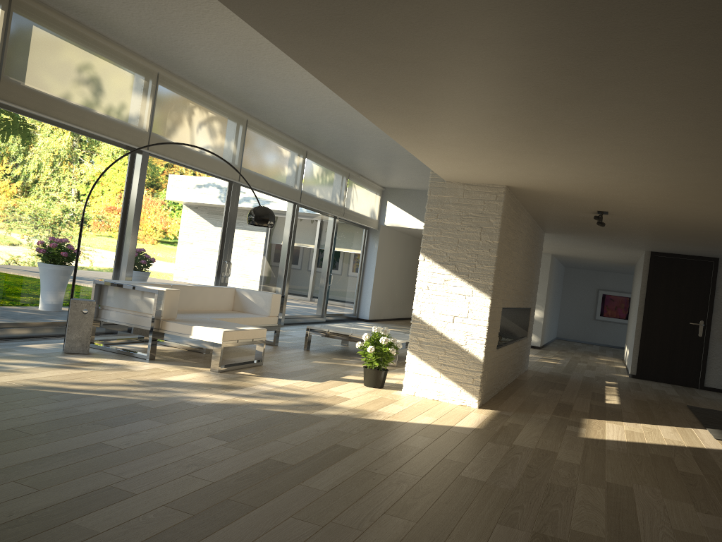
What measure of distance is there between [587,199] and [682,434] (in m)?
2.21

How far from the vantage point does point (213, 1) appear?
5046 mm

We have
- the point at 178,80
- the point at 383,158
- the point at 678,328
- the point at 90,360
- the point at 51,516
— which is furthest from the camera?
the point at 383,158

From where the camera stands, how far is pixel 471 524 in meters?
2.72

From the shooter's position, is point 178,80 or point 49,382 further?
point 178,80

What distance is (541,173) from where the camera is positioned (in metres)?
4.75

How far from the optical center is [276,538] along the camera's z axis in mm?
2327

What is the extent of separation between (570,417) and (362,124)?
475 centimetres

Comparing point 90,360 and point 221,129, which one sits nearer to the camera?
point 90,360

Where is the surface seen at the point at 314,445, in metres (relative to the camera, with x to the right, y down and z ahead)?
(-0.27, 1.06, 3.62)

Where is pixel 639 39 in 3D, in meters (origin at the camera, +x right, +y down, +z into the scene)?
(0.98, -0.78, 2.19)

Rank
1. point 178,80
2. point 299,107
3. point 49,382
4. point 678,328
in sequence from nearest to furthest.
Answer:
point 49,382, point 178,80, point 299,107, point 678,328

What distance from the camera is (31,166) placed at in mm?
5845

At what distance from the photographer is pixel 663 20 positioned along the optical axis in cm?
202

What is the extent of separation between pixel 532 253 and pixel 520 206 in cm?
160

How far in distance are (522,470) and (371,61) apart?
2.46 m

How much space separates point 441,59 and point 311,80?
4.42 m

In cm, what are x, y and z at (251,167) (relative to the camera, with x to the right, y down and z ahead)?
(-158, -137, 902)

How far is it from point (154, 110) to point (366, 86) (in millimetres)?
4639

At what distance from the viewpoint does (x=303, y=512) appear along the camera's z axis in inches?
103

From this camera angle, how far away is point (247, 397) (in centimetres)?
466

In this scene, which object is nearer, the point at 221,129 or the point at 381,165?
the point at 221,129

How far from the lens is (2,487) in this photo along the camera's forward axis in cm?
246
